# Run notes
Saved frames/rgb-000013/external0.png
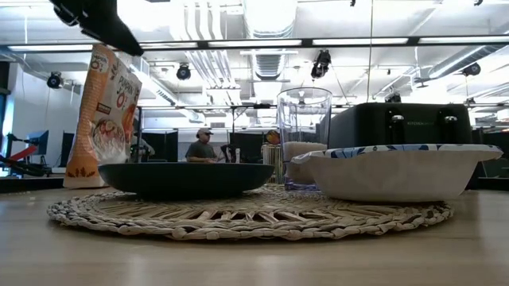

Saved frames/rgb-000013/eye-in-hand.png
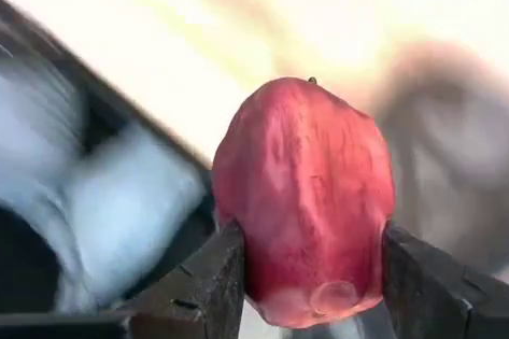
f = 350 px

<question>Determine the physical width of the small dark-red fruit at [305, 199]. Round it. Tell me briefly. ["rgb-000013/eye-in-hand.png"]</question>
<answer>2 inches wide.</answer>
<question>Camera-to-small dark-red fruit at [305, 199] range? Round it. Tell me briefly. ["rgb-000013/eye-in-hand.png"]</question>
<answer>Looks like 4 inches.</answer>
